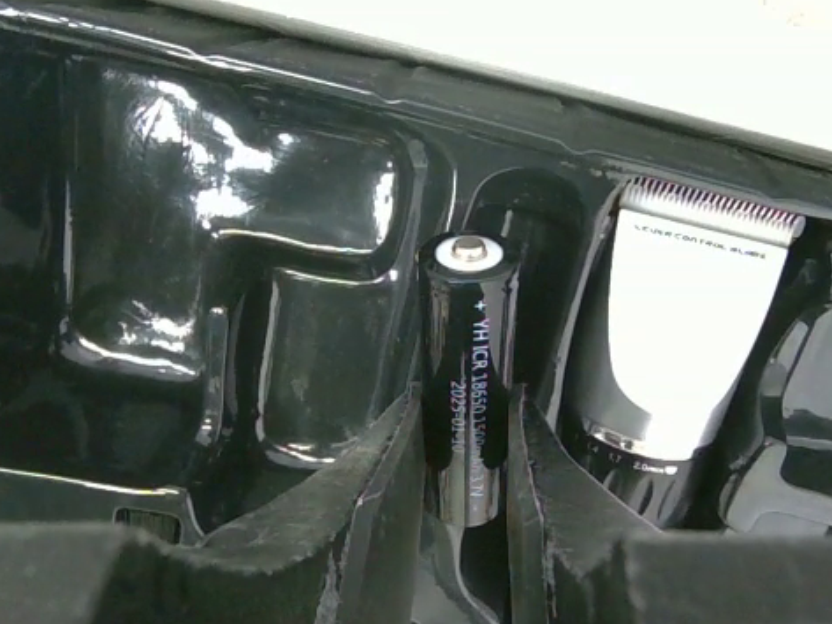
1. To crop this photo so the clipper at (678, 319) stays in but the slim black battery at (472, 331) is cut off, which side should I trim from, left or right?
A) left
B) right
A
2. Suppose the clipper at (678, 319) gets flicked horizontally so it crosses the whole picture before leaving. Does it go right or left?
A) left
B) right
A
